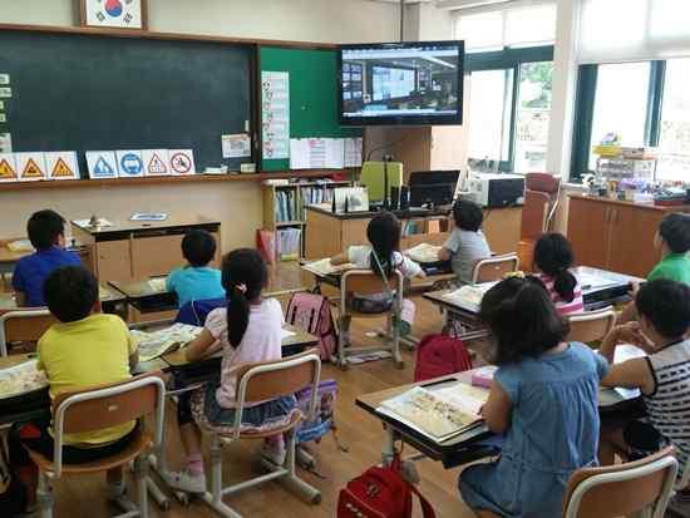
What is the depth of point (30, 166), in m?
6.37
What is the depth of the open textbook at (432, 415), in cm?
224.4
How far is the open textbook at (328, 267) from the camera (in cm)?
470.7
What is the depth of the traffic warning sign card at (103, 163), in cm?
676.2
